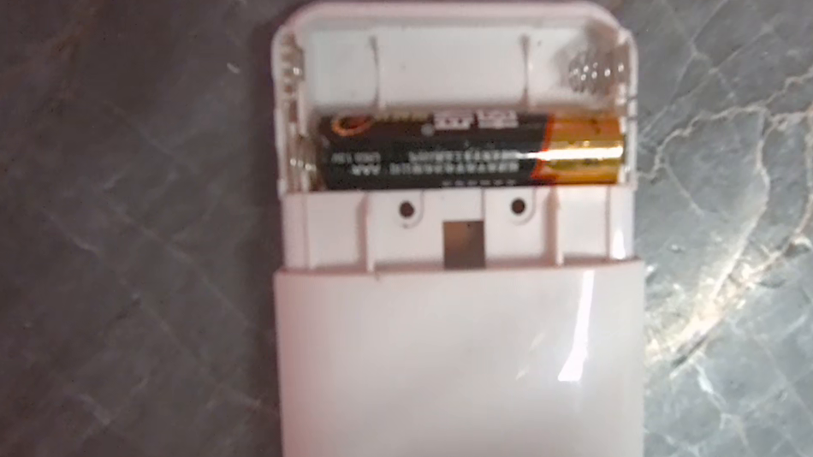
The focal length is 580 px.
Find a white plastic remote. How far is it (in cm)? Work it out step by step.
Location: (458, 394)
Endpoints: (278, 374), (643, 370)
Apparent size = √((643 − 278)² + (374 − 370)²) = 365 px
Real size ≈ 5.2 cm
Depth = focal length × real size / apparent size = 580 × 5.2 / 365 = 8.3 cm
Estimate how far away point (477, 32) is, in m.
0.087
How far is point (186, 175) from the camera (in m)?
0.092
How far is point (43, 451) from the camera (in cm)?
9.4
